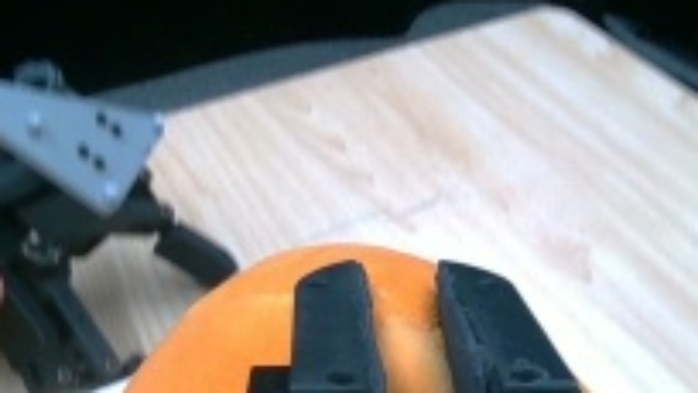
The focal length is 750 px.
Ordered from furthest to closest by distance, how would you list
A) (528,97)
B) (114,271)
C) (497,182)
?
(528,97)
(497,182)
(114,271)

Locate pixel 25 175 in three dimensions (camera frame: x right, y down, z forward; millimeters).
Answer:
(-118, -7, 271)

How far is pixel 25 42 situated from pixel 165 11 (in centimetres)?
26.6

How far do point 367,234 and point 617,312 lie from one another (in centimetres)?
14.0

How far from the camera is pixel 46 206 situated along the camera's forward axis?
286 mm

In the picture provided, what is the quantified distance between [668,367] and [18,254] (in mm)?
299

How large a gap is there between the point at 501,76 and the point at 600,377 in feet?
0.858

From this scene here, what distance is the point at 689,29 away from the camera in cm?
164.3

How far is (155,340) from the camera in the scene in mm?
365

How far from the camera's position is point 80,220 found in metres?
0.304

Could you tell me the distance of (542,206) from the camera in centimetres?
44.3

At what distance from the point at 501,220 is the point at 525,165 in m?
0.055

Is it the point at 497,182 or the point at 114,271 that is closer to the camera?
the point at 114,271

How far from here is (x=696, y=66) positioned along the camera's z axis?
1680 mm

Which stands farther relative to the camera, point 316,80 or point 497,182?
point 316,80

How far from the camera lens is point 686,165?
47.3 cm

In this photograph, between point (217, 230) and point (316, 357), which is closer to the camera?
point (316, 357)

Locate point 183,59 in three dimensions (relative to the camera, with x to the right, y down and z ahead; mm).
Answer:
(-339, -277, 1547)

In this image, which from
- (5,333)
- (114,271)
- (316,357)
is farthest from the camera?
(114,271)

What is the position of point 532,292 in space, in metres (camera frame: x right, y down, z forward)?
(0.097, 0.051, 0.392)

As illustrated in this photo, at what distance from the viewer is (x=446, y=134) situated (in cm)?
49.4

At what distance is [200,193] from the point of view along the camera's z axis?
44.8cm

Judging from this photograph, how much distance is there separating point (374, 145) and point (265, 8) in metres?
1.136
